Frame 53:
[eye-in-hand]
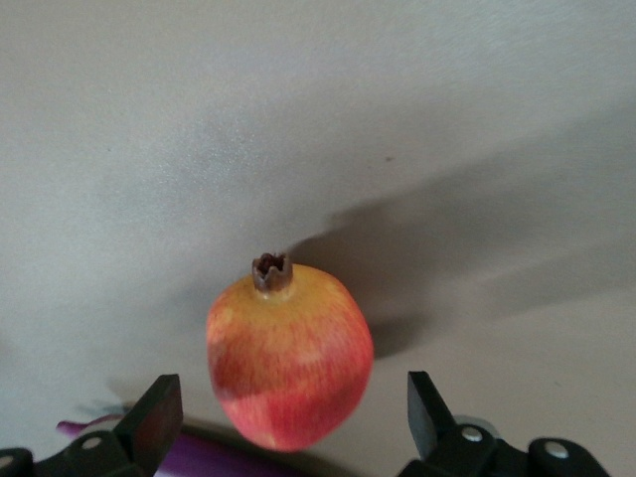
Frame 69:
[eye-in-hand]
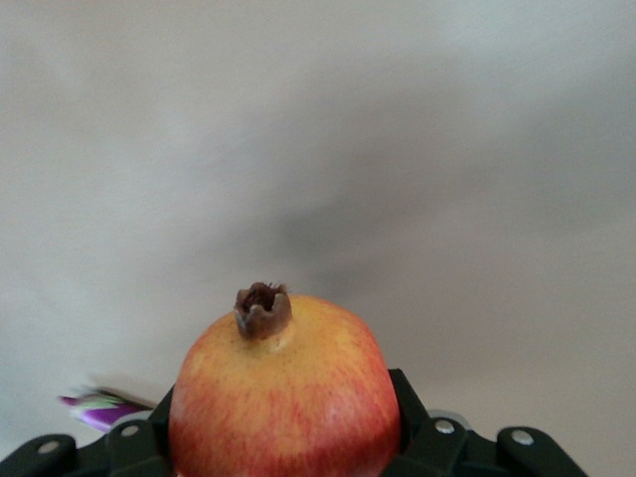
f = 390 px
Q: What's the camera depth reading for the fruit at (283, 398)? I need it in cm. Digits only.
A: 10
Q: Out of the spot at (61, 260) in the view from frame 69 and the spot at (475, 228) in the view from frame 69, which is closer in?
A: spot at (475, 228) in the view from frame 69
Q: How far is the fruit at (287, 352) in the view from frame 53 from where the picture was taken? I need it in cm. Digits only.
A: 14
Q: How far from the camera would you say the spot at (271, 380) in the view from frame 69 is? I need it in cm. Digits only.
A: 11
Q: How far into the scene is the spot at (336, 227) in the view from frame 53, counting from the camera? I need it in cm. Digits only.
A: 18
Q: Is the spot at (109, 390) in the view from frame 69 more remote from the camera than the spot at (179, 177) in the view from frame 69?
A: yes
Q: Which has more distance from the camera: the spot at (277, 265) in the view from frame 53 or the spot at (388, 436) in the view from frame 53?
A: spot at (388, 436) in the view from frame 53
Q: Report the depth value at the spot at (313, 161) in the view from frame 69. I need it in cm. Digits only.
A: 28
